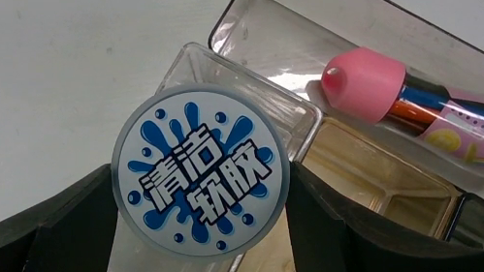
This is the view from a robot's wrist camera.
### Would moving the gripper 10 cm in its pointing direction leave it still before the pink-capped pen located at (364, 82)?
No.

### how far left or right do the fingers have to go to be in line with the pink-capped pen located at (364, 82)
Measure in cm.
Best guess: 9 cm to the right.

